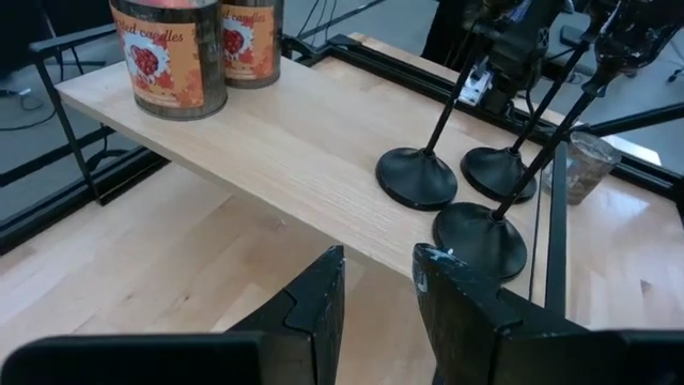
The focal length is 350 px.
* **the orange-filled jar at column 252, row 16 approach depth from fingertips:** 0.224 m
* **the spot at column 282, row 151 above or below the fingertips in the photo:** Above
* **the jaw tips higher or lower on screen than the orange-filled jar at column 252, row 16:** Lower
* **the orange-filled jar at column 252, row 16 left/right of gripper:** Left
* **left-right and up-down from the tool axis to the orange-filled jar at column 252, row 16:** 0.088 m to the left / 0.098 m up
